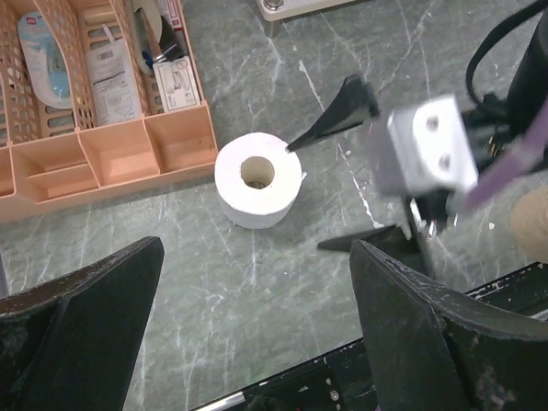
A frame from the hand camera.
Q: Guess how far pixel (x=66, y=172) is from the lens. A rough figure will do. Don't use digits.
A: forty-six centimetres
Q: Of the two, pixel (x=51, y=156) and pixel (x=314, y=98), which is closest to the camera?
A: pixel (x=51, y=156)
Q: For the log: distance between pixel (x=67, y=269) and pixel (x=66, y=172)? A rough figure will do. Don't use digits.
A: thirteen centimetres
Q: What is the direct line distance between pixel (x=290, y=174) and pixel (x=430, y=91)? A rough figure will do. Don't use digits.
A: thirty-three centimetres
